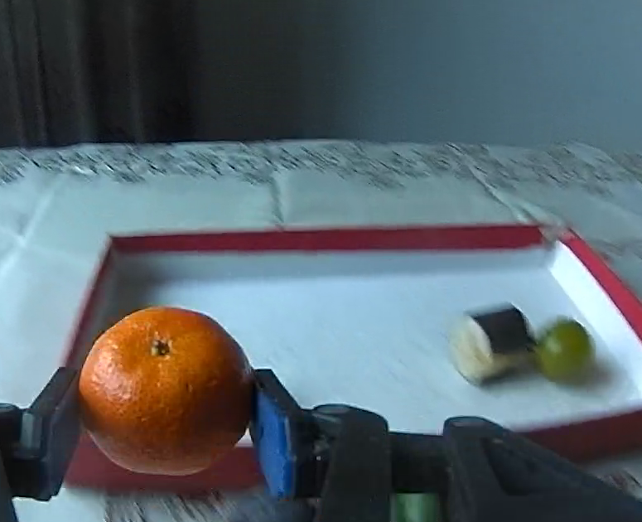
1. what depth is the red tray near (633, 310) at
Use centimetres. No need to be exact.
34
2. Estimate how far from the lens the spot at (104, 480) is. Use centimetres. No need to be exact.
23
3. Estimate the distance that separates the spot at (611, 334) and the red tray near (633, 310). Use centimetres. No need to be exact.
2
